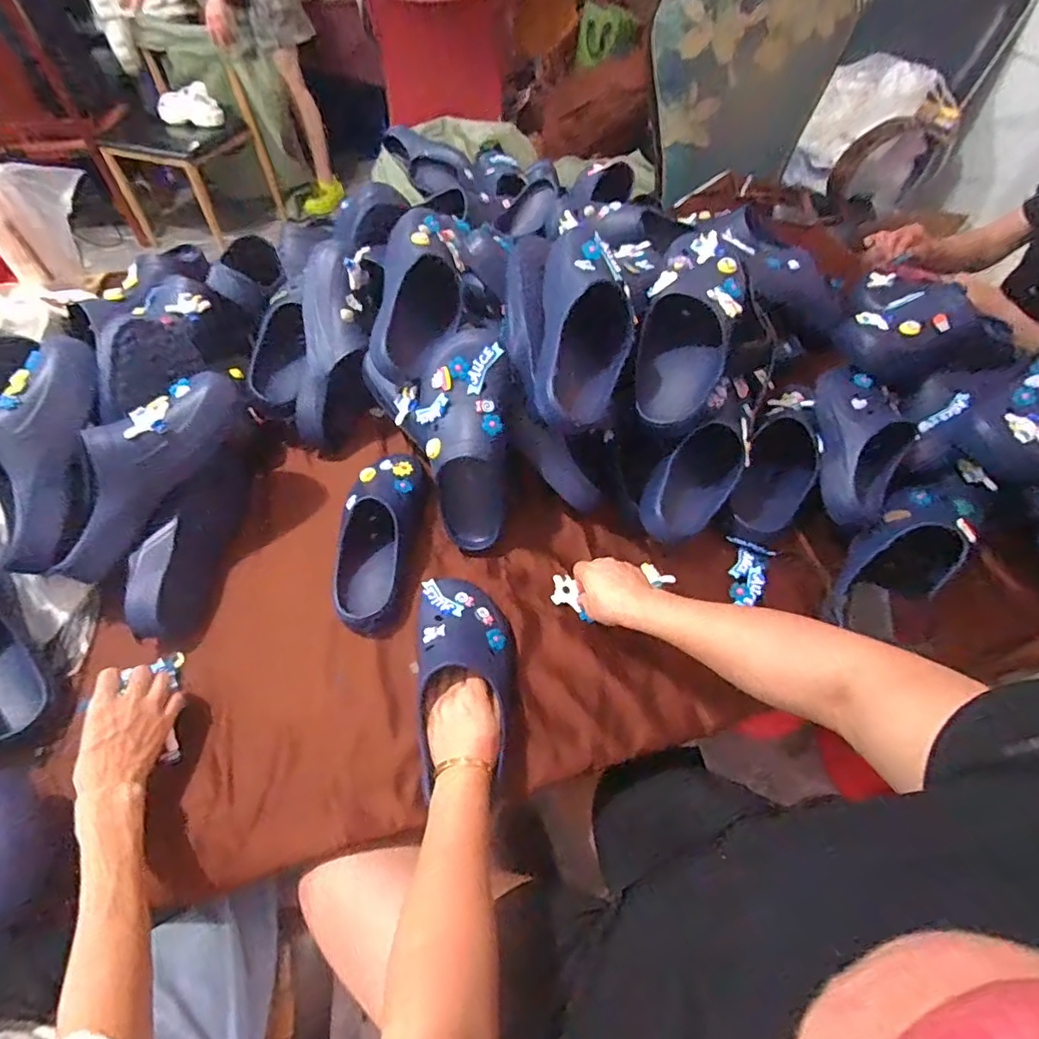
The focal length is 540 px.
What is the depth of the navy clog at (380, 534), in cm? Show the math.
Edge pixels: (397, 454), (355, 633)
True span ~ 24.5 cm
Span in the image = sqrt((397 - 355)**2 + (633 - 454)**2) = 184 px
Distance from the camera = focal length * true span / span in the image = 540 * 24.5 / 184 = 71.9 cm
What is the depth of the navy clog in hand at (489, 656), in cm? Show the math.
Edge pixels: (427, 580), (427, 800)
True span ~ 24.6 cm
Span in the image = 800 - 580 = 220 px
Distance from the camera = focal length * true span / span in the image = 540 * 24.6 / 220 = 60.4 cm
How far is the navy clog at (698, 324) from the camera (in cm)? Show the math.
Edge pixels: (735, 212), (671, 433)
True span ~ 30.5 cm
Span in the image = sqrt((735 - 671)**2 + (433 - 212)**2) = 230 px
Distance from the camera = focal length * true span / span in the image = 540 * 30.5 / 230 = 71.6 cm
